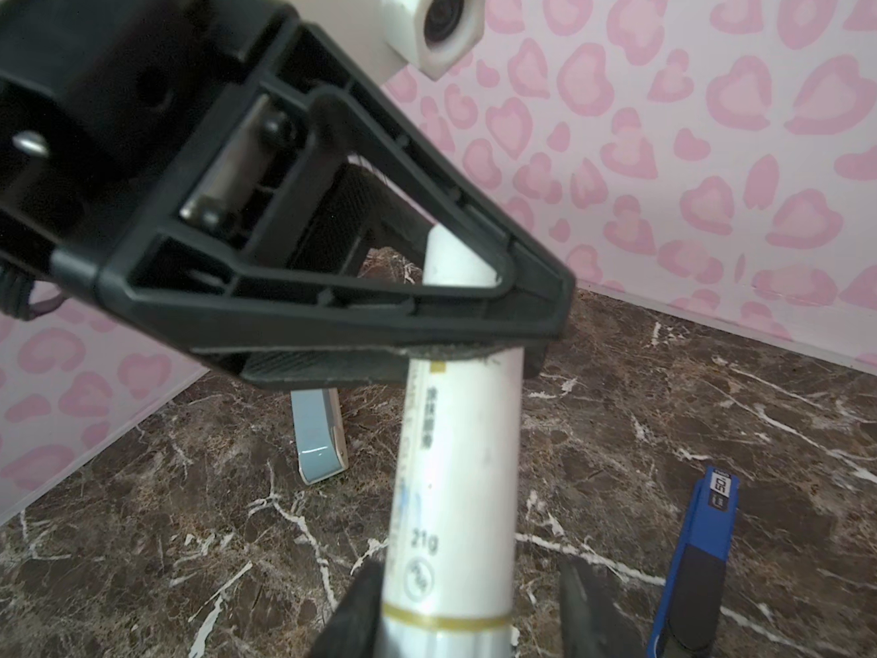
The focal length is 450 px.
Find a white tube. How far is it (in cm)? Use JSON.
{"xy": [441, 648], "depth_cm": 7.3}
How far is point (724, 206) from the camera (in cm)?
48.7
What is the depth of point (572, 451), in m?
0.430
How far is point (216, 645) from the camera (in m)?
0.347
